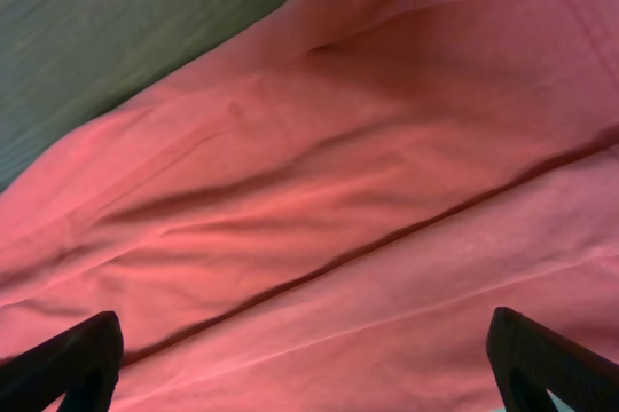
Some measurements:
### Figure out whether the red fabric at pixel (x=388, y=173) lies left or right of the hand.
right

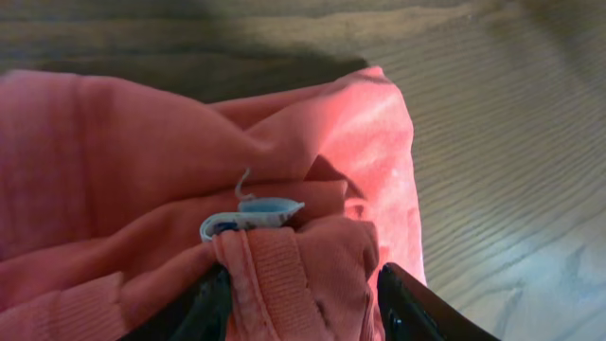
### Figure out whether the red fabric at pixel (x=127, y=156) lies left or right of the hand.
left

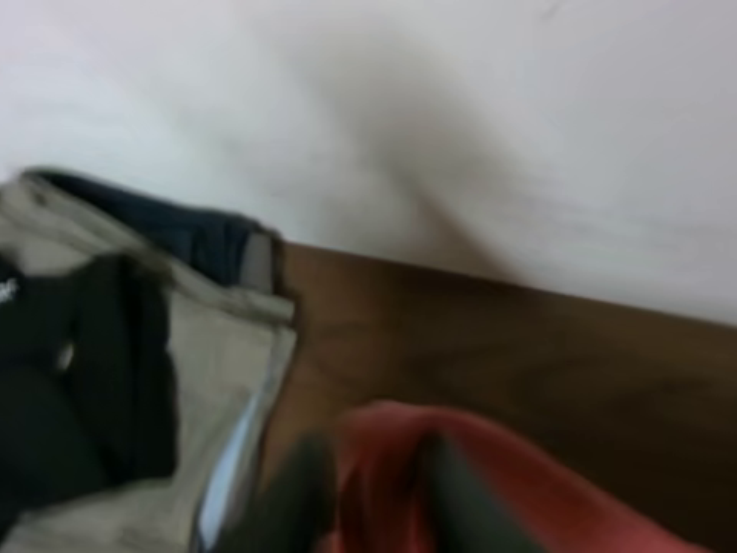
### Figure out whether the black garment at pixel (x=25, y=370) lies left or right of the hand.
left

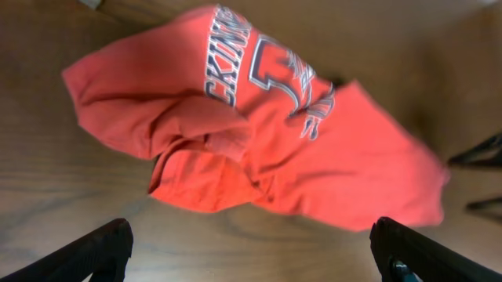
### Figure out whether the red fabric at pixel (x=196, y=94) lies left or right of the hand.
left

